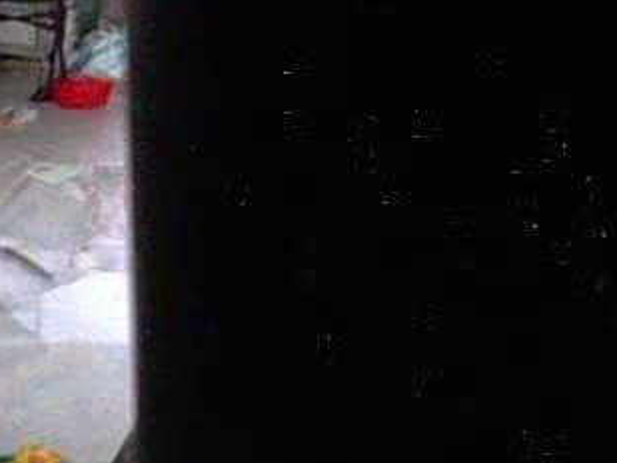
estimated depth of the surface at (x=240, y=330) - 7 centimetres.
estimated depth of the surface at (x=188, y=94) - 6 centimetres.
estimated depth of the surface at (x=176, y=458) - 7 centimetres.
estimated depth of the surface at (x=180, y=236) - 6 centimetres.
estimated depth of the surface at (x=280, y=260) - 6 centimetres.
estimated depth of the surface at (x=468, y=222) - 6 centimetres.
